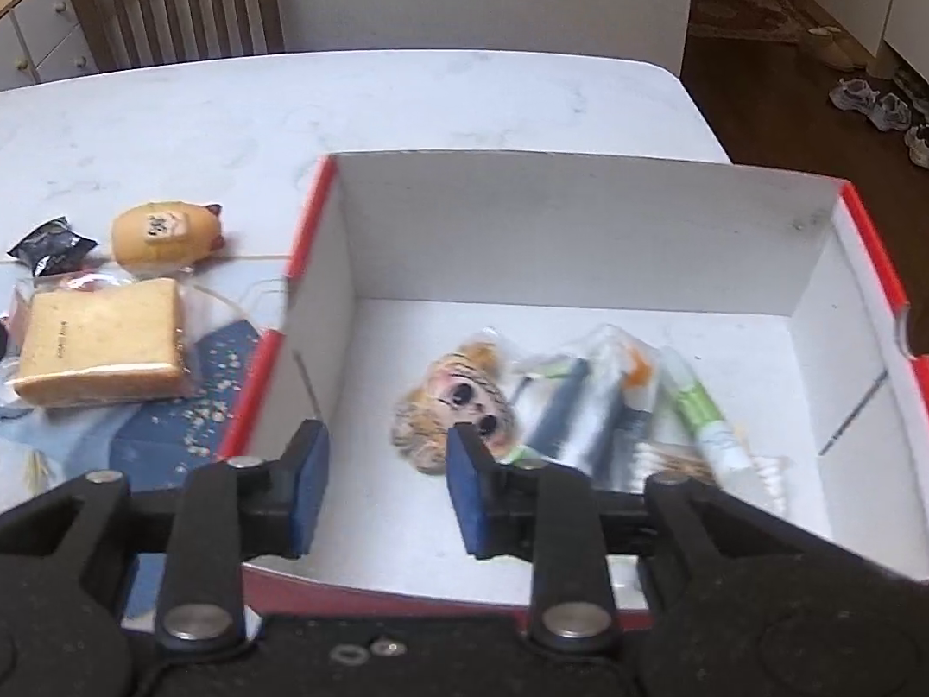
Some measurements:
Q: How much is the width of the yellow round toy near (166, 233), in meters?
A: Somewhere near 0.046 meters.
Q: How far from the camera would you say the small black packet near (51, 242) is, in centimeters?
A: Estimated at 41.3 centimeters.
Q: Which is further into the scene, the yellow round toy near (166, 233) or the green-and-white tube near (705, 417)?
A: The yellow round toy, by depth.
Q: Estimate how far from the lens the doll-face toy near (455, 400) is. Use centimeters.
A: Maybe 28.3 centimeters.
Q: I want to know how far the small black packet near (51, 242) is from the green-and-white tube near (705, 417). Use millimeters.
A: Straight line: 422 millimeters.
